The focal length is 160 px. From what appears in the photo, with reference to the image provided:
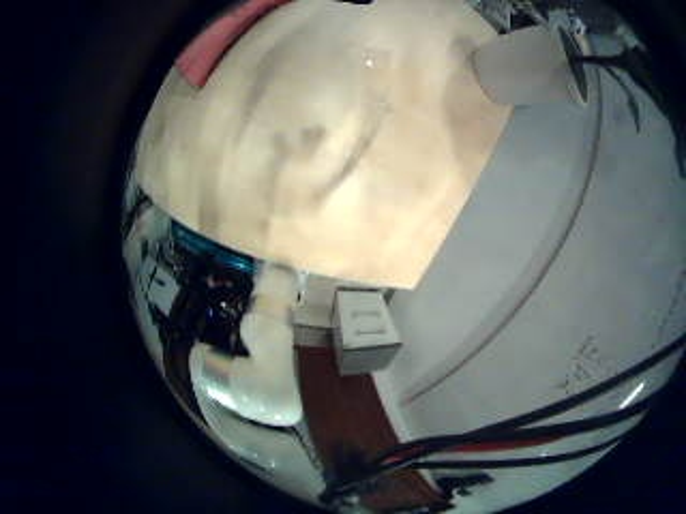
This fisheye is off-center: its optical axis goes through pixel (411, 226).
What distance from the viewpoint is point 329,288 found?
3.733 ft

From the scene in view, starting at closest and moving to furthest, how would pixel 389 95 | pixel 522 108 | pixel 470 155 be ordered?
pixel 389 95 → pixel 470 155 → pixel 522 108

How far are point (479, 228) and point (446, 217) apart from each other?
51.9cm

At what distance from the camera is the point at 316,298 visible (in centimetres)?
113.2

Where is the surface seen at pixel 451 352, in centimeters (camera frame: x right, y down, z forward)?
(21.8, 69.2, 72.6)

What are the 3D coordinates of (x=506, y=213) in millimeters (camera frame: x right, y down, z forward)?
(467, -65, 715)

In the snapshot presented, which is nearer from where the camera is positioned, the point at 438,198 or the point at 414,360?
the point at 438,198

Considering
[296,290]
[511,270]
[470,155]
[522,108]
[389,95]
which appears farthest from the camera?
[522,108]

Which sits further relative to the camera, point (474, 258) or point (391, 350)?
point (391, 350)

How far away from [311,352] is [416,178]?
1.701 m

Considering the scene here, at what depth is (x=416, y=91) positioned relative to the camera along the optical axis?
23.8 cm

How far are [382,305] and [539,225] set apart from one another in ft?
3.743

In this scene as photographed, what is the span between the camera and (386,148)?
0.875 ft

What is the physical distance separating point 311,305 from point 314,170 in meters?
1.361

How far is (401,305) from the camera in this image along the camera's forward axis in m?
1.155

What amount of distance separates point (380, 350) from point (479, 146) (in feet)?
3.795

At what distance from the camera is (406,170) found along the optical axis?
29.7 centimetres

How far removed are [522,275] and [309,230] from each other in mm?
767

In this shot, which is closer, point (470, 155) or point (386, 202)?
point (386, 202)

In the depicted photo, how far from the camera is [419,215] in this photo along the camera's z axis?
35.0cm

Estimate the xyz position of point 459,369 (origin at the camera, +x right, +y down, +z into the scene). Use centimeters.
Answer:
(25.5, 75.8, 64.9)

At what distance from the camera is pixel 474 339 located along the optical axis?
0.658 metres

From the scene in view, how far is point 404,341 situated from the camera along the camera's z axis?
3.346 ft
